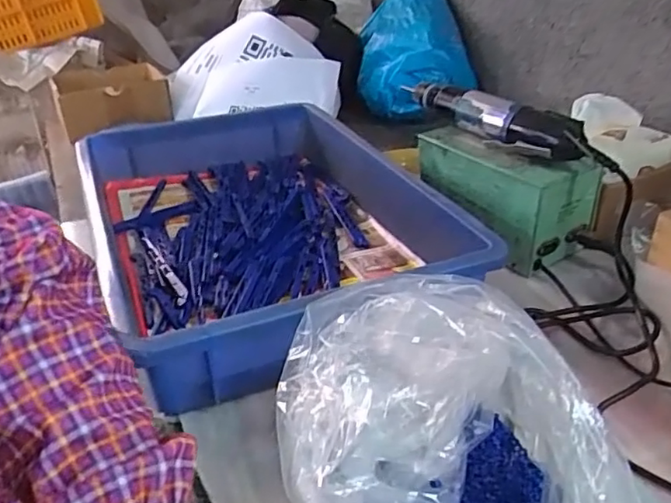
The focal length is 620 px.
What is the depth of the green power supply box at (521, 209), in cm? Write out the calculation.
Edges: (419, 165), (596, 208)
Actual size across the view ≈ 18.4 cm
Size in pixels = √((596 − 419)² + (208 − 165)²) = 182 px
Distance from the camera = focal length × actual size / size in pixels = 620 × 18.4 / 182 = 62.7 cm
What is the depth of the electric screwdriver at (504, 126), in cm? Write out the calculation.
Edges: (401, 87), (586, 142)
Actual size across the view ≈ 19.6 cm
Size in pixels = √((586 − 401)² + (142 − 87)²) = 193 px
Distance from the camera = focal length × actual size / size in pixels = 620 × 19.6 / 193 = 63.0 cm
